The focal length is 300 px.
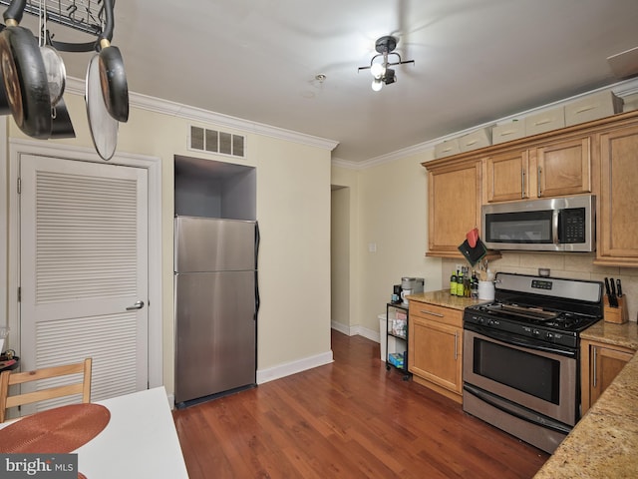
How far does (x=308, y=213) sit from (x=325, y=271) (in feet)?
2.47

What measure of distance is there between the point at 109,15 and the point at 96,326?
2.35 metres

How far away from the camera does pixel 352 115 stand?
2.92 metres

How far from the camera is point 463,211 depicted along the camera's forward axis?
3.08 meters

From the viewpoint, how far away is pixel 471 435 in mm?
2312

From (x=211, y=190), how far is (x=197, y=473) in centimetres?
317

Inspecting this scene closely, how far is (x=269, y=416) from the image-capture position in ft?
8.47

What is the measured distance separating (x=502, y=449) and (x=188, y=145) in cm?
352

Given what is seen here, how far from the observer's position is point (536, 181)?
2533 millimetres

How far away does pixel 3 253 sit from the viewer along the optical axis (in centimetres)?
209

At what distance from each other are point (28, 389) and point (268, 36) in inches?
115

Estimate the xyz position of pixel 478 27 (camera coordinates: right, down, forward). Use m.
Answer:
(0.90, -1.20, 1.72)

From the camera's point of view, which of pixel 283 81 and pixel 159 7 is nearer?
pixel 159 7

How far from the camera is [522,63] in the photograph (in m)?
2.07

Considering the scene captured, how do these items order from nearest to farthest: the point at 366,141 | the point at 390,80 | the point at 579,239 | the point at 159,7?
the point at 159,7 < the point at 390,80 < the point at 579,239 < the point at 366,141

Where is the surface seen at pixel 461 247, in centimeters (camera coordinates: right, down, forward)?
(142, 8, 304)

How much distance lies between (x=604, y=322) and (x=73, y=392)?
3.41m

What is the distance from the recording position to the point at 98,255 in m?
2.42

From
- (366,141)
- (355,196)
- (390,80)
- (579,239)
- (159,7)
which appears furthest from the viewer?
(355,196)

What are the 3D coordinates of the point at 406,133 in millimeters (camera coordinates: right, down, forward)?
(978, -1191, 3408)

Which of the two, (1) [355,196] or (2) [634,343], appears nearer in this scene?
(2) [634,343]

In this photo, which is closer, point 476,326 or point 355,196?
point 476,326

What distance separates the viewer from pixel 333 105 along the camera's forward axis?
2.70 meters
